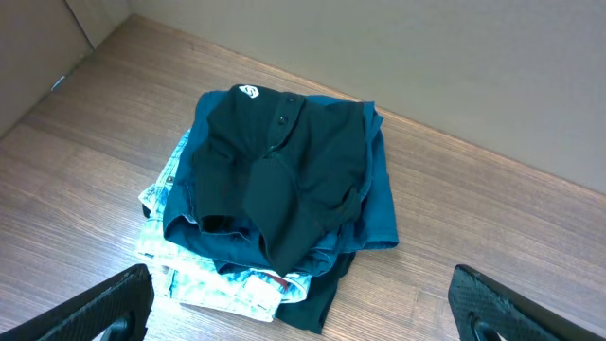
**Which sits in front relative to the camera, the spot at 220,22 or the spot at 347,206? Return JSON.**
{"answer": "spot at 347,206"}

**distance from camera to the spot at 233,156? Answer in millimeters. Return JSON.**
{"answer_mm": 347}

**How far off is the spot at 114,240 from whoever took this picture? Answer in millimeters. Return JSON.**
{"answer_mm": 398}

**From the camera, how far is the spot at 311,243? Answer in millimeters. Return JSON.**
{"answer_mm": 312}

